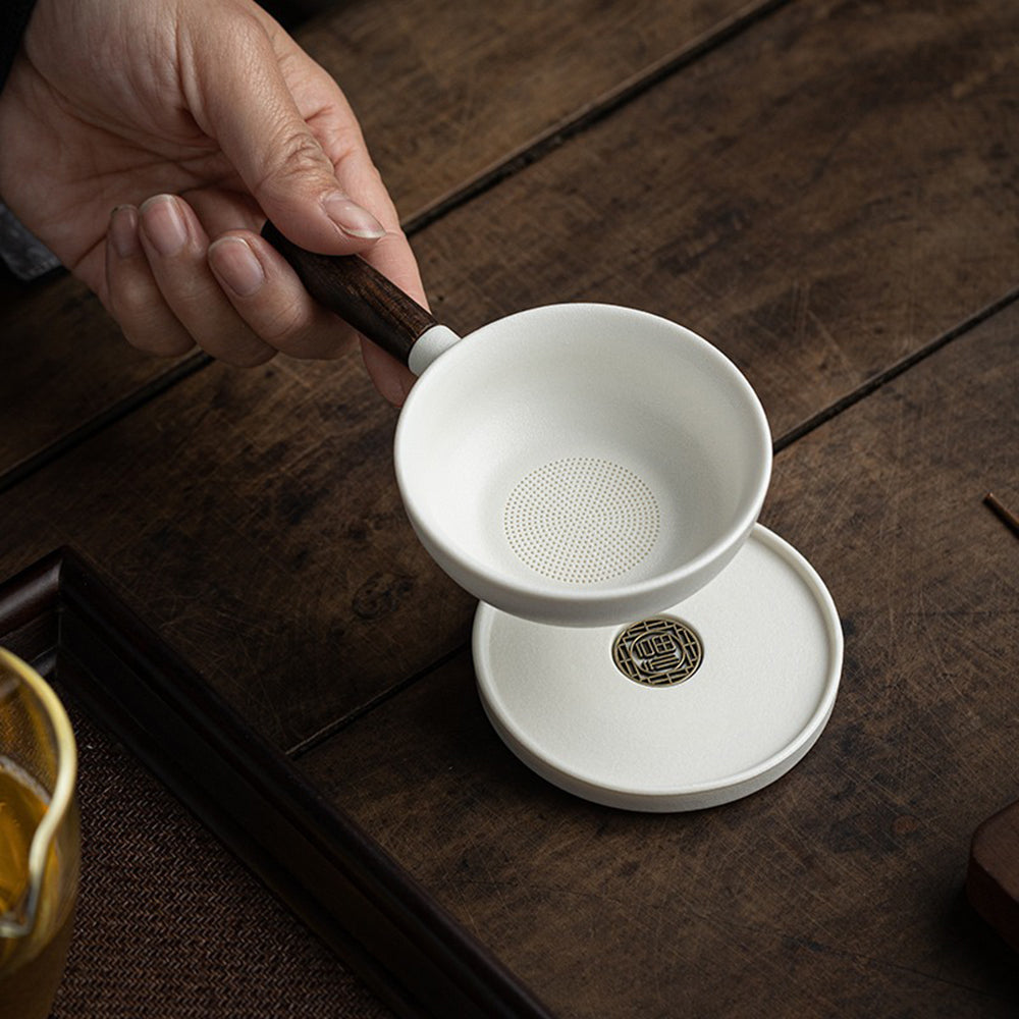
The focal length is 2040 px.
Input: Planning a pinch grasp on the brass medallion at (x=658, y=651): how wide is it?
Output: 1.9 cm.
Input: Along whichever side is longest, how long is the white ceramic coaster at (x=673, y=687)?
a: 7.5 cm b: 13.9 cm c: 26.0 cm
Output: a
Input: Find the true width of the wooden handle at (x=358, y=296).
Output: 1.3 cm.
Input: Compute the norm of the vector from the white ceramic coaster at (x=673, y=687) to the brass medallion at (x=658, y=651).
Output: 0.9 cm.
